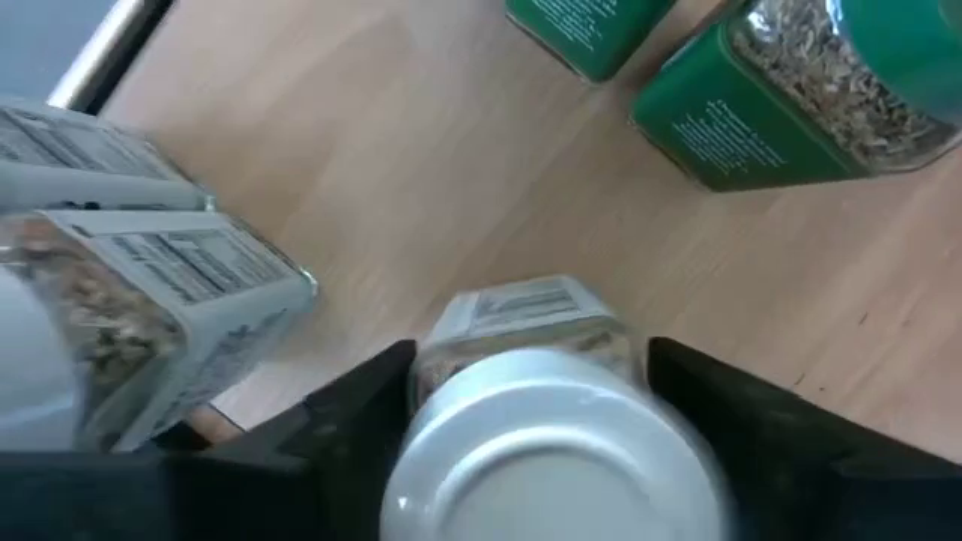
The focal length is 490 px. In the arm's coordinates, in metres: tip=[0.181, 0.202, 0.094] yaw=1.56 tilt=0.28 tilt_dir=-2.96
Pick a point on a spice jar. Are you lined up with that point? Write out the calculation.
Spice jar: pixel (806, 96)
Where the gripper would land: (529, 359)
Error right in the picture ≈ 0.047 m
Error up in the picture ≈ 0.052 m
Picture right, in the arm's axes = (cos(yaw), sin(yaw)) = (cos(1.56), sin(1.56)) = (0.011, 1.000)
Picture up, in the arm's axes = (-sin(yaw), cos(yaw)) = (-1.000, 0.011)
Move = error right × picture right + error up × picture up = 0.047 × (0.011, 1.000) + 0.052 × (-1.000, 0.011) = (-0.051, 0.048) m
New position = tip + move = (0.181, 0.202) + (-0.051, 0.048) = (0.130, 0.250) m
Length of the move = √((-0.051)² + 0.048²) = 0.070 m
Lined up (within 0.02 m)? 0.070 ≥ 0.02, so no
